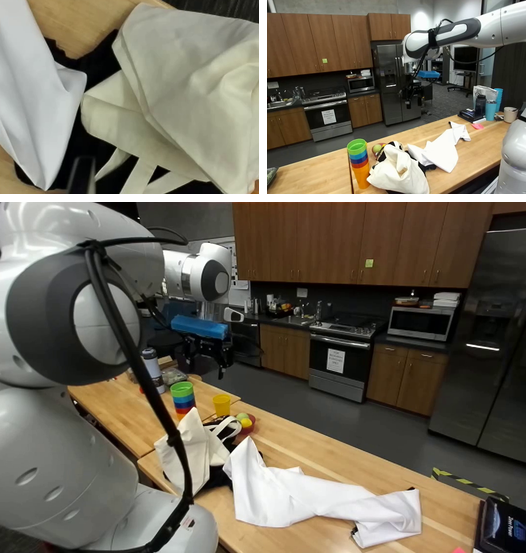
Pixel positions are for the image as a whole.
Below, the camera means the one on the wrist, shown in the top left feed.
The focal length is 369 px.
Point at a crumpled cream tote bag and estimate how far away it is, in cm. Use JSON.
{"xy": [200, 78], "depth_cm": 36.9}
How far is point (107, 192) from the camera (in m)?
0.45
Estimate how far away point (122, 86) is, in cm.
44.4
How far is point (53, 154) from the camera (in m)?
0.45
